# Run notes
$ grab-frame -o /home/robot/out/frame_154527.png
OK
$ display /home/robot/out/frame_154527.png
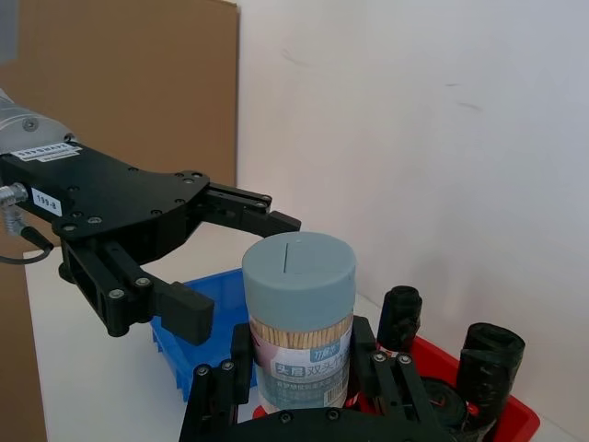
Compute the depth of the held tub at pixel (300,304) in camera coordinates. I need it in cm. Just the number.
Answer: 13.0
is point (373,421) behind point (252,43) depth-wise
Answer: No
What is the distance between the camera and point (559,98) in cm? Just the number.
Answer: 37.8
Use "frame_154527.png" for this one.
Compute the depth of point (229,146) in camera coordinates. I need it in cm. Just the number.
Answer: 91.3
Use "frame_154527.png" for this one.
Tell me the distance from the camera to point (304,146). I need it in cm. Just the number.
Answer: 71.8
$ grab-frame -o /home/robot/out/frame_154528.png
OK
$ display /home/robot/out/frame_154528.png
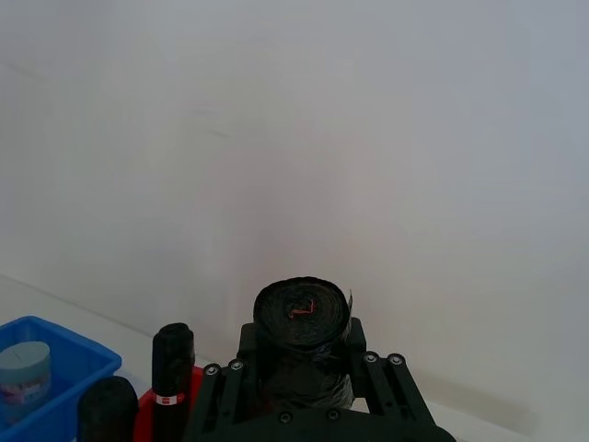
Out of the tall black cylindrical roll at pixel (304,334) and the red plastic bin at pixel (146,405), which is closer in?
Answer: tall black cylindrical roll
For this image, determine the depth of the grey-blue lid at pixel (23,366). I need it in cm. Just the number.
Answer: 39.2
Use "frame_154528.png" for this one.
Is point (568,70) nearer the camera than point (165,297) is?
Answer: Yes
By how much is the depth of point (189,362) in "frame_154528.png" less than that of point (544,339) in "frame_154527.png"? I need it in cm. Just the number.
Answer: 6.7
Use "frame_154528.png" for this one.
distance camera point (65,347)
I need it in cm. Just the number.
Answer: 46.5
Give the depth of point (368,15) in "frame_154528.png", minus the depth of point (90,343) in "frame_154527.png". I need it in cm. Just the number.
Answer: -11.5
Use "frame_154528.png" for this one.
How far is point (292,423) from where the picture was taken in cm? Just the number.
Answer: 11.0
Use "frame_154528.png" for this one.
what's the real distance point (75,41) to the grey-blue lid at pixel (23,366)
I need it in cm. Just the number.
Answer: 44.0
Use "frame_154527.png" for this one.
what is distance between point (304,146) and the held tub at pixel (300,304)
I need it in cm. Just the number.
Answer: 61.4
